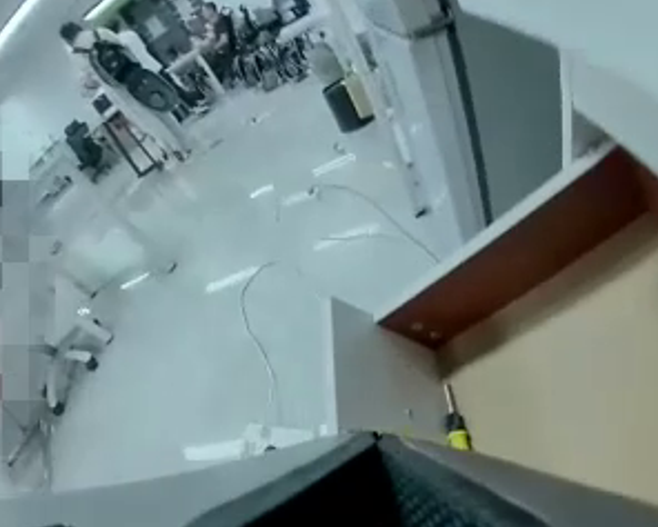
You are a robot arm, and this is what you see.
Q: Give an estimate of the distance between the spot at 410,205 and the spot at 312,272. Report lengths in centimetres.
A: Estimated: 43.5 centimetres.
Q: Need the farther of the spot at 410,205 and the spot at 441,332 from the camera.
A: The spot at 410,205 is the farther one.
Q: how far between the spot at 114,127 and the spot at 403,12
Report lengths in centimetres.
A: About 385.3 centimetres, straight-line.
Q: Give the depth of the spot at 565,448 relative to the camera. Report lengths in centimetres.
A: I'd estimate 21.1 centimetres.
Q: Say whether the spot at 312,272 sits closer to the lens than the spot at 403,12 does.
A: Nope.
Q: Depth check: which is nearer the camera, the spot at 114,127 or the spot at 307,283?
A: The spot at 307,283, I think.
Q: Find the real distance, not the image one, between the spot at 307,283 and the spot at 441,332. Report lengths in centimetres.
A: roughly 86.1 centimetres
